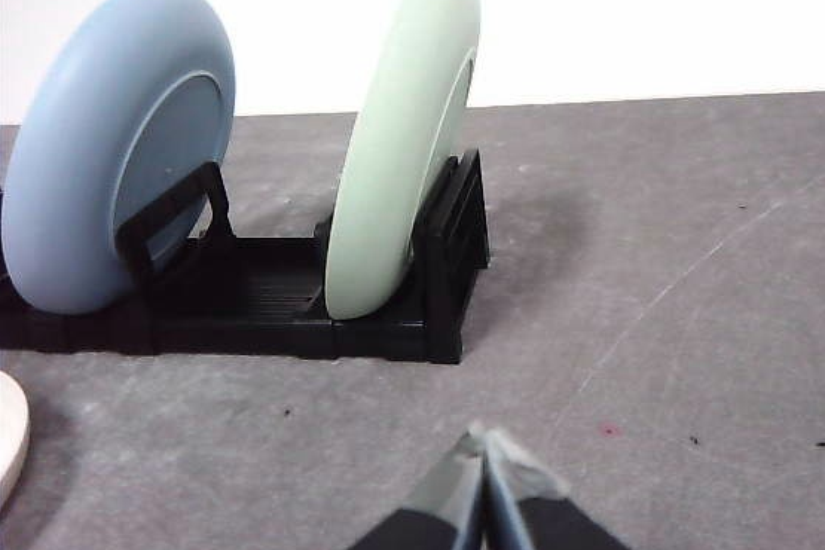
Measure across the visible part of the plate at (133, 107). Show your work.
True span ≈ 17.9 cm
Opposite edges: (13, 284), (210, 8)
Span in the image = √((210 − 13)² + (284 − 8)²) = 339 px
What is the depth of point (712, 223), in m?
0.47
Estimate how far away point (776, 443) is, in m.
0.29
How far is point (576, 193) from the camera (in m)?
0.54
